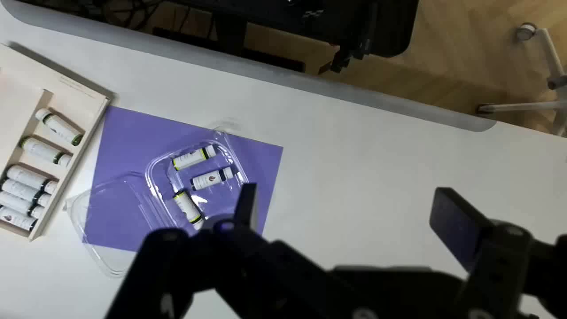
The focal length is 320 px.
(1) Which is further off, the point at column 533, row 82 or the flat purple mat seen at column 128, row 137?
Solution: the point at column 533, row 82
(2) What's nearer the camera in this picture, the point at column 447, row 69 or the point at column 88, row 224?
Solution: the point at column 88, row 224
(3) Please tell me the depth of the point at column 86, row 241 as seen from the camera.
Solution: 60.3 cm
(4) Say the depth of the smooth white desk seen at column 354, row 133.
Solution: 67.1 cm
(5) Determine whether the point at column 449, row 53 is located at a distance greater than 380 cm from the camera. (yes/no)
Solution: no
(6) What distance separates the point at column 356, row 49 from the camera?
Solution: 64.0 cm
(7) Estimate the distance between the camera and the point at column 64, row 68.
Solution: 56.6 cm
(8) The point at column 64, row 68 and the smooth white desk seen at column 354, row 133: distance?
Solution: 54.7 cm
